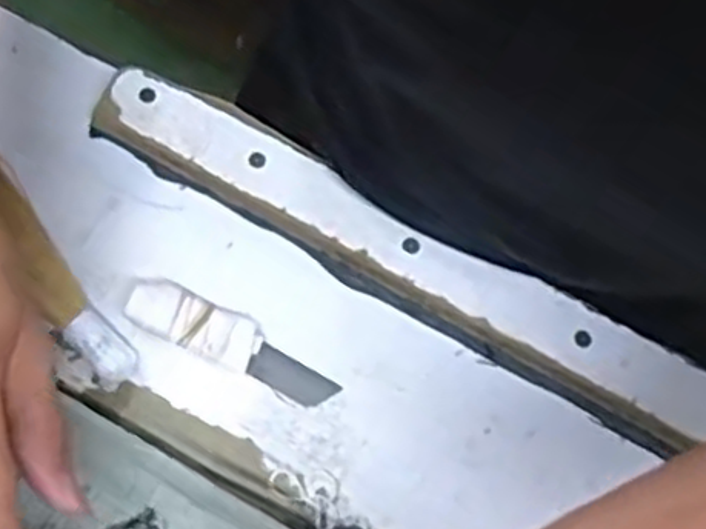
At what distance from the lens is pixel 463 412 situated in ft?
1.536

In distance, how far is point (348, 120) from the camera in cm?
40.7

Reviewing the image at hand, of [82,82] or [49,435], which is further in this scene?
[82,82]

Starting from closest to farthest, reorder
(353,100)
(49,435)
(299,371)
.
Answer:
(49,435)
(353,100)
(299,371)

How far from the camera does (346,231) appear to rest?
18.26 inches

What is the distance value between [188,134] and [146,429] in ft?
0.479

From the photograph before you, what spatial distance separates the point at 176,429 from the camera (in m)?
0.439

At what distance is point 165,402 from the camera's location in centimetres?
44.1

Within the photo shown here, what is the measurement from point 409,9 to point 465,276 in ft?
0.594

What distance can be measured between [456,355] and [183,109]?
181mm

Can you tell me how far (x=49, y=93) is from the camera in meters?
0.482

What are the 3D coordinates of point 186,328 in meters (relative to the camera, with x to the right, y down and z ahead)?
(-0.080, 0.030, 0.444)

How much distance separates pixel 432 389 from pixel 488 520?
0.212 feet

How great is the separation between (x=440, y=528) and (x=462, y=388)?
0.067 m

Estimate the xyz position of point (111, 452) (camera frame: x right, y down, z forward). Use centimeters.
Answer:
(-10.4, 8.1, 39.9)

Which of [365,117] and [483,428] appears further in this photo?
[483,428]

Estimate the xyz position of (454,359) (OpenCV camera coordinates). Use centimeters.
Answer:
(4.7, 4.6, 47.6)

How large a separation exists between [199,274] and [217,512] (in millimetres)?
121

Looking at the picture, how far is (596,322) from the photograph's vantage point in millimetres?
471

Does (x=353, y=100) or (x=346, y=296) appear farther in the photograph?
(x=346, y=296)

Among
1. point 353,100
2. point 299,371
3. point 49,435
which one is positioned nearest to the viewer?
point 49,435

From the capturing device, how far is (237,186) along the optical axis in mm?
465

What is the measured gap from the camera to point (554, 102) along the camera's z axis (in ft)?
1.014
